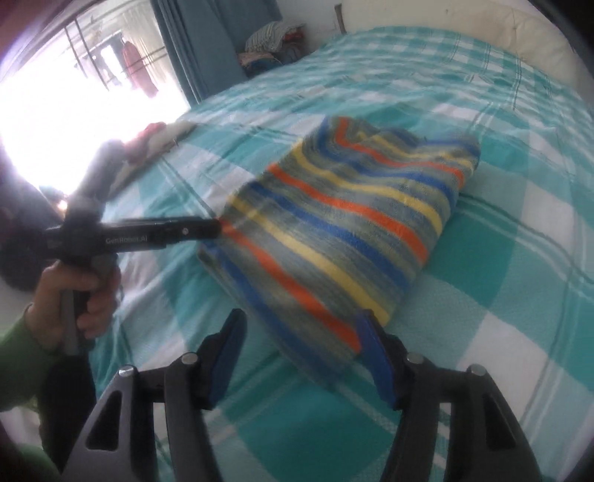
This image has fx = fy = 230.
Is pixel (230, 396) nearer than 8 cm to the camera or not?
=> no
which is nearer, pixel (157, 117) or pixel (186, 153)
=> Pixel (186, 153).
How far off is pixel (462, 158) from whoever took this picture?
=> Somewhere near 16 cm.
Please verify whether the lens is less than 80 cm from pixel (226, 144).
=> yes
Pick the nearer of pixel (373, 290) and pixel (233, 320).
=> Looks like pixel (233, 320).
